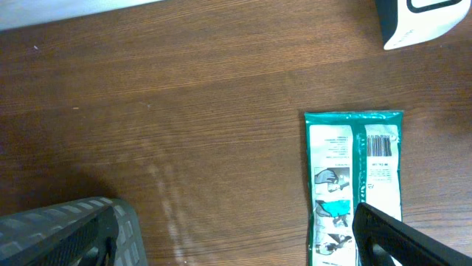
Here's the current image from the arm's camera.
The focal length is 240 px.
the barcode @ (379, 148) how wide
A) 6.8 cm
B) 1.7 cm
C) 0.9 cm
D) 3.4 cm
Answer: D)
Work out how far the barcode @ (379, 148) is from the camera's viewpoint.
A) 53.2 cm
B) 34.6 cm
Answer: B)
